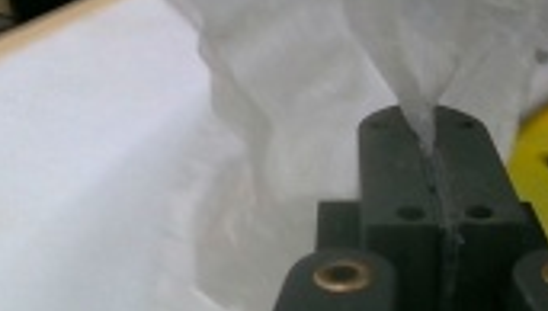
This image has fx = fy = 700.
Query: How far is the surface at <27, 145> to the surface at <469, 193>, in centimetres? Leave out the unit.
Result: 43.8
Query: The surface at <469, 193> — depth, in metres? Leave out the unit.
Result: 0.084
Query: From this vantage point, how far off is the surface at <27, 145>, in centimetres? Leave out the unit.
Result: 48.0
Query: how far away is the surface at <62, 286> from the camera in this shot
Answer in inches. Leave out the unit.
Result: 14.8
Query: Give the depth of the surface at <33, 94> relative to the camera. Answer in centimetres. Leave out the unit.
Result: 53.4
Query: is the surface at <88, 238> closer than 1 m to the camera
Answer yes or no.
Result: yes
